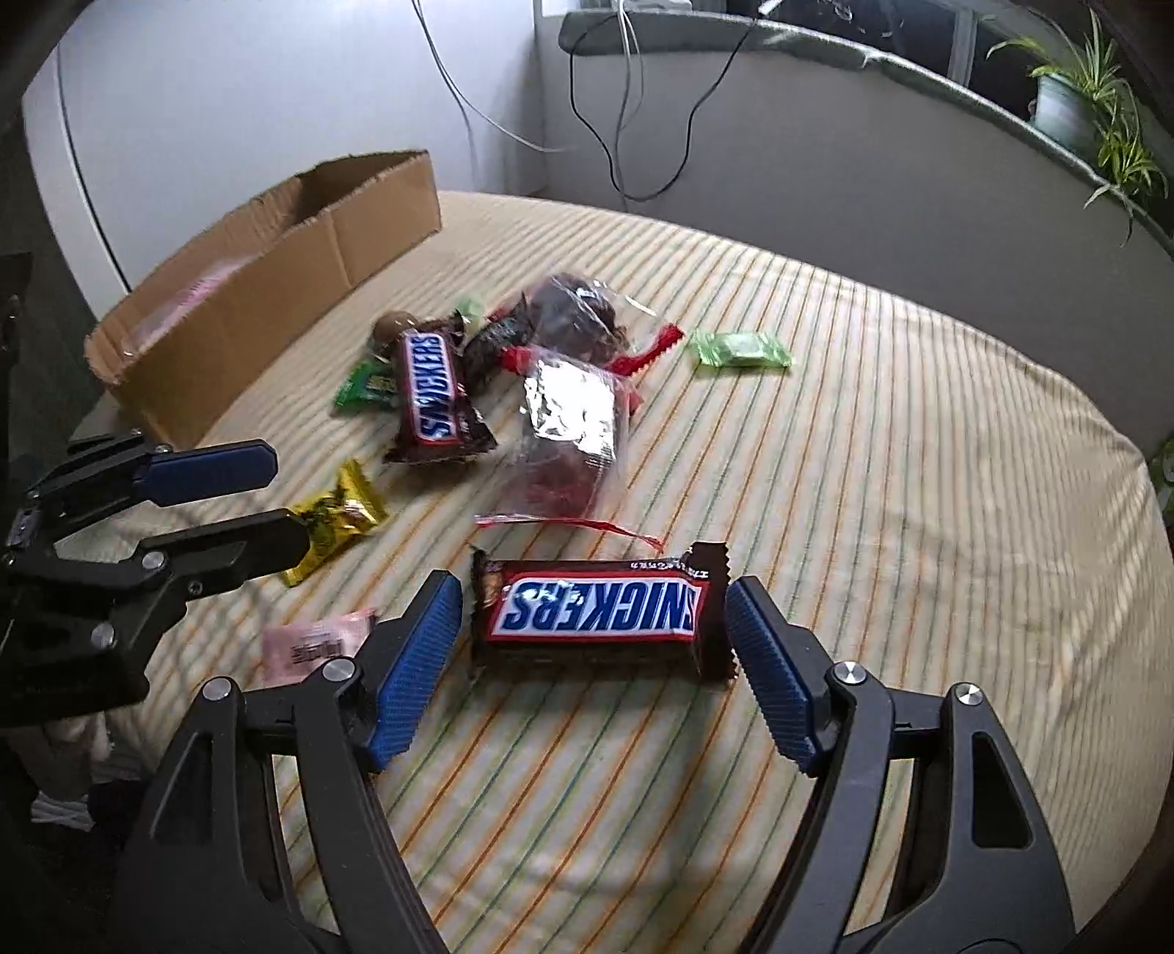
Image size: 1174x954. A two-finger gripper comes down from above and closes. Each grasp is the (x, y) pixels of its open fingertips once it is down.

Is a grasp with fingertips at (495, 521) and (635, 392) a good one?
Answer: Yes

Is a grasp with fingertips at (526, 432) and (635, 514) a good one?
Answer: No

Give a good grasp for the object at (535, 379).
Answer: [[497, 449], [660, 436]]

